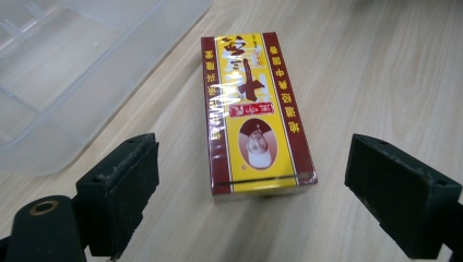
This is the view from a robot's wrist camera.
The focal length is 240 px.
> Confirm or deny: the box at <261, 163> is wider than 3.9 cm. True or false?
True
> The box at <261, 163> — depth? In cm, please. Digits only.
13
